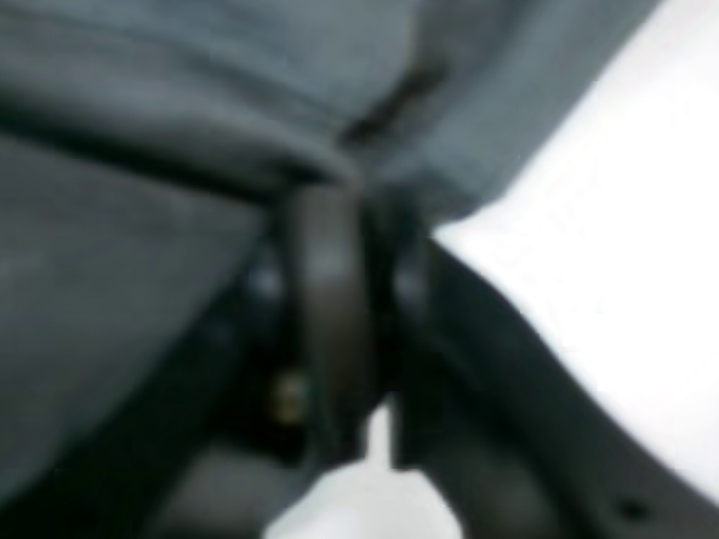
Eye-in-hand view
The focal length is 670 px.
Question: Depth check: which is nearer the camera, the point at <349, 322> or the point at <623, 152>?
Answer: The point at <349, 322> is closer.

Question: I want to know how far the point at <702, 433> is from the point at <365, 311>.
Answer: Around 9.6 centimeters, point to point.

Question: Using depth, how far is the point at <523, 502> from the point at <623, 152>?
Answer: Somewhere around 8.0 centimeters.

Question: Check whether the point at <592, 350> lies at a greater depth than the point at <523, 502>.
Answer: Yep

Question: Can you tell if the point at <358, 500> is closer to the camera than the point at <365, 311>?
Answer: Nope

Question: does the camera sit more than 30 centimeters from the point at <702, 433>
Answer: Nope

Question: Estimate, in the real 3D scene, the distance from the point at <358, 500> to the point at <592, 350>.
Answer: Best guess: 5.7 centimeters.

